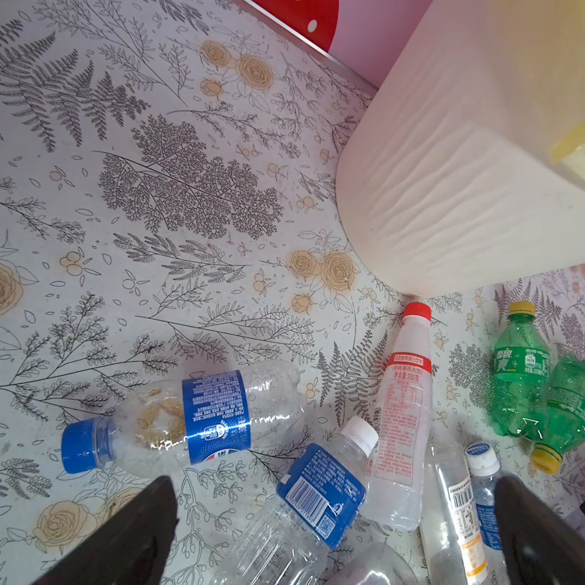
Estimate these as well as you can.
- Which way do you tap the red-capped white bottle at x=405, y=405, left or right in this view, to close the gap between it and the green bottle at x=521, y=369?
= right
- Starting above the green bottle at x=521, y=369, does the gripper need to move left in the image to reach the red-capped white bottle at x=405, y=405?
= yes
